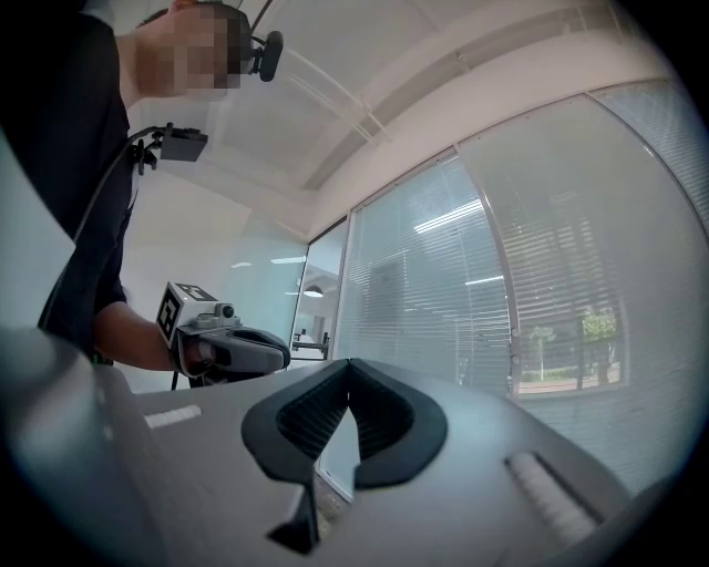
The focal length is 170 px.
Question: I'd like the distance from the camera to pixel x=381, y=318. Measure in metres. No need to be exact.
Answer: 0.9

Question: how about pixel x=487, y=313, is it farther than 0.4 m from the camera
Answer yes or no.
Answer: Yes.

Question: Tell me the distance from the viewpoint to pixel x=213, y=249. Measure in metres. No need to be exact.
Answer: 1.4

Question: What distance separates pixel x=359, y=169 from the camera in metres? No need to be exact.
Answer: 1.6

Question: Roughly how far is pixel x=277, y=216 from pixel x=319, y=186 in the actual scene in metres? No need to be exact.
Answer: 0.9

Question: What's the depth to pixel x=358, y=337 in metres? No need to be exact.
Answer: 1.0

